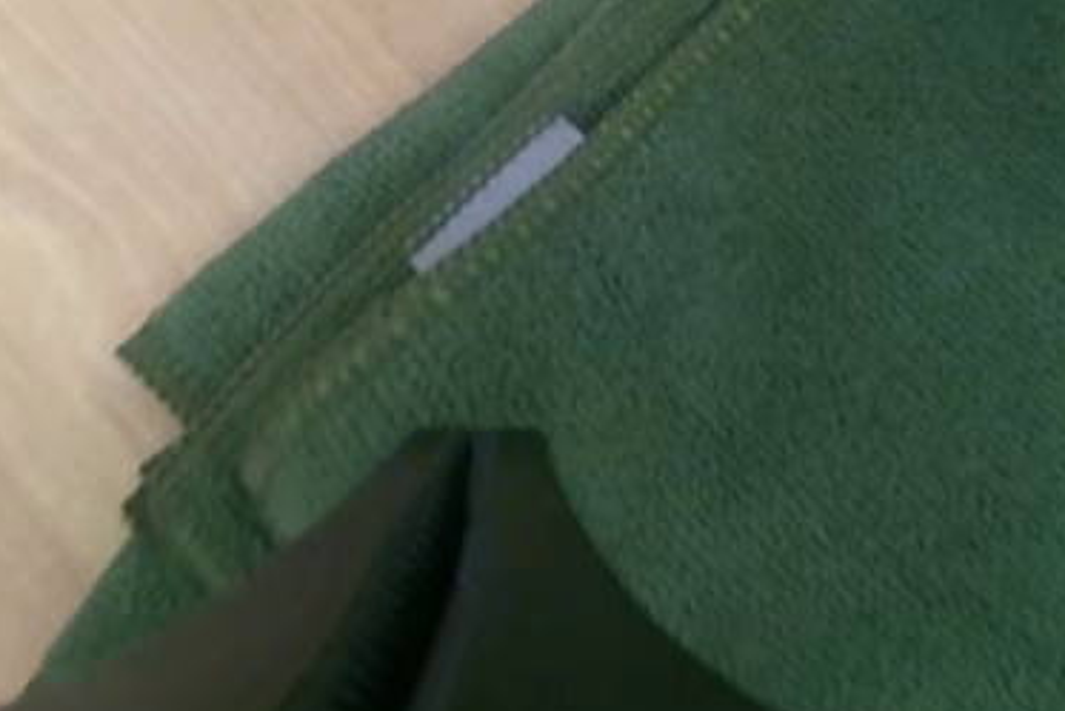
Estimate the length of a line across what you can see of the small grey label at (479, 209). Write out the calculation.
Real size ≈ 3.2 cm
Opposite edges: (413, 270), (572, 126)
Apparent size = √((572 - 413)² + (270 - 126)²) = 215 px
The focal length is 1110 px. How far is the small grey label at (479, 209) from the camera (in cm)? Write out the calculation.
Depth = focal length · real size / apparent size = 1110 · 3.2 / 215 = 16.5 cm
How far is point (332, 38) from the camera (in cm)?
19.2
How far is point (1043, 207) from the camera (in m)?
0.179
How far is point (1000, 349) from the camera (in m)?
0.169
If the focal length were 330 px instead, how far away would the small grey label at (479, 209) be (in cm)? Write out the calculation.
Depth = focal length · real size / apparent size = 330 · 3.2 / 215 = 4.9 cm
